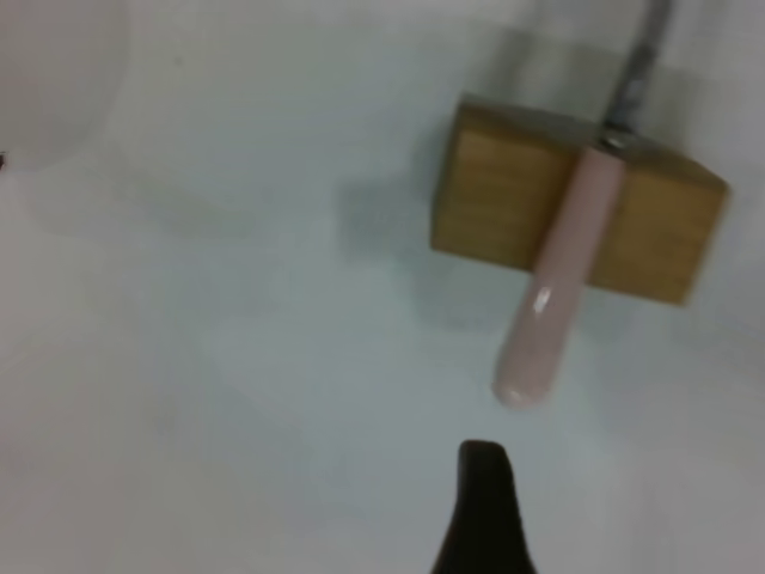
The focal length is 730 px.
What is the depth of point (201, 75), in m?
0.201
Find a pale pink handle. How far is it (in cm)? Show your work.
Location: (527, 370)
Opposite edges: (514, 406), (602, 152)
Apparent span = √((602 - 514)² + (406 - 152)²) = 269 px
Real span ≈ 6.5 cm
Distance from the camera = focal length · real span / apparent span = 730 · 6.5 / 269 = 17.6 cm
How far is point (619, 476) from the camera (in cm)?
24.4
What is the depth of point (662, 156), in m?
0.192
